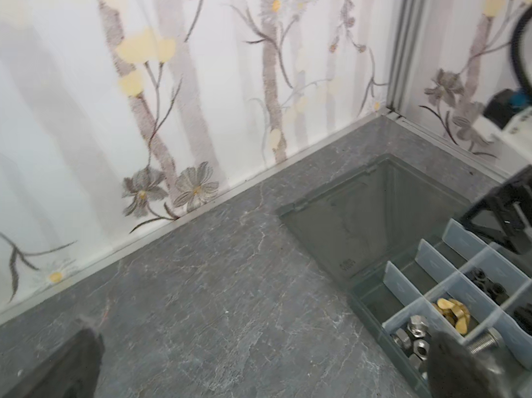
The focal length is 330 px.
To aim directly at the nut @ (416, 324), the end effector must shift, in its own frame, down.
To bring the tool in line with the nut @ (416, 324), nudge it right.
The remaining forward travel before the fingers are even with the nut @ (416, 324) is 24.3 cm.
